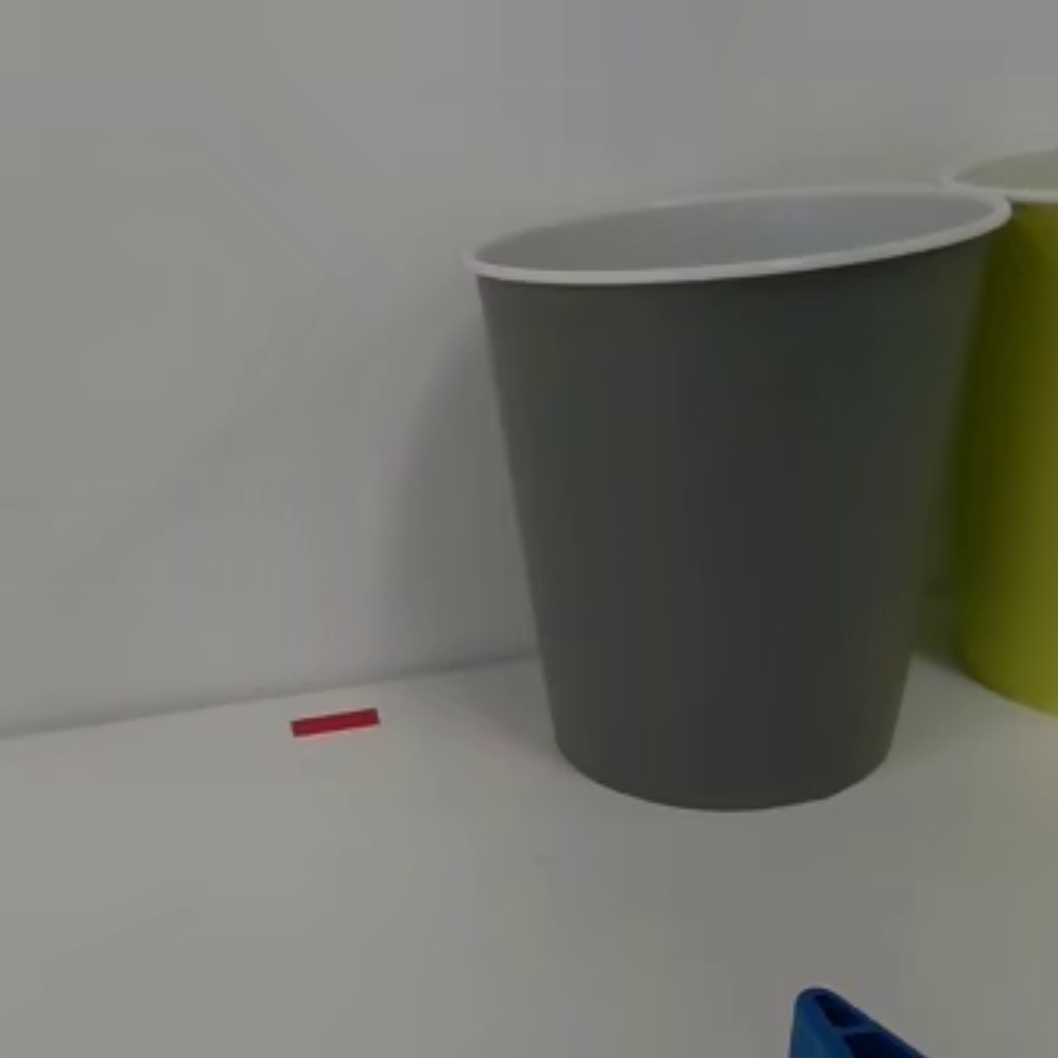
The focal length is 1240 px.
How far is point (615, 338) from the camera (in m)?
0.424
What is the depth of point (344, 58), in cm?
54.9
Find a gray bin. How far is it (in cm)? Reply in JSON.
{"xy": [728, 527], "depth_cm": 44.9}
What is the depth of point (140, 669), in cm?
66.1
